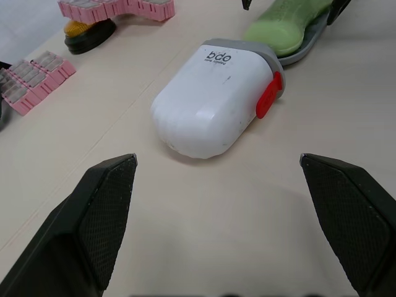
Find the distance between the spot at (36,202) and the cover near (214,96).
16.2 cm

Need to know the nearer one: the spot at (265,33) or the cover near (214,96).
the cover near (214,96)

distance the spot at (244,117) and the spot at (153,22)
25.6 cm

Now determine: the spot at (244,117) or the spot at (64,50), which is farther from the camera?
the spot at (64,50)

Depth order question: does the spot at (153,22) come after the spot at (36,202) going away from the camera?
yes

What is the Euclidean distance between the spot at (265,33) and the spot at (334,229)?
15.2 cm

How far does the camera sit from the spot at (334,229)?
7.7 cm

Report the depth value at the spot at (240,95).
14.4 cm

